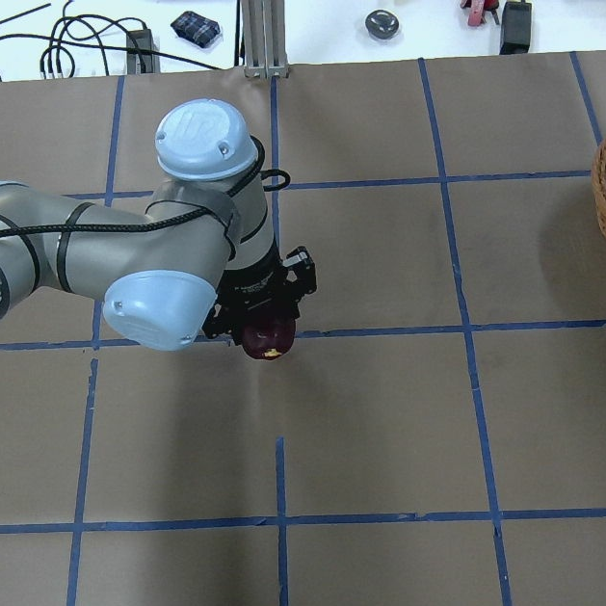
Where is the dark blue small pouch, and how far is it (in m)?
(197, 29), 1.208 m
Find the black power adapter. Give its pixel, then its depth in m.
(514, 34), 1.152 m
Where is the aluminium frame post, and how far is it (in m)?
(262, 21), 0.972 m
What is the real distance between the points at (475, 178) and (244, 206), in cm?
54.4
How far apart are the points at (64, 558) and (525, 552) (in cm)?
52.7
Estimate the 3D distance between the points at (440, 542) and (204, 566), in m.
0.271
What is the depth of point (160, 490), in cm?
80.6
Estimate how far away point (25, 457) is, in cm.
83.3
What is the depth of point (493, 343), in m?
0.863
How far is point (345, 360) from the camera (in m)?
0.863
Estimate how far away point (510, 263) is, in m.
0.908
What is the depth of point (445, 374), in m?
0.848
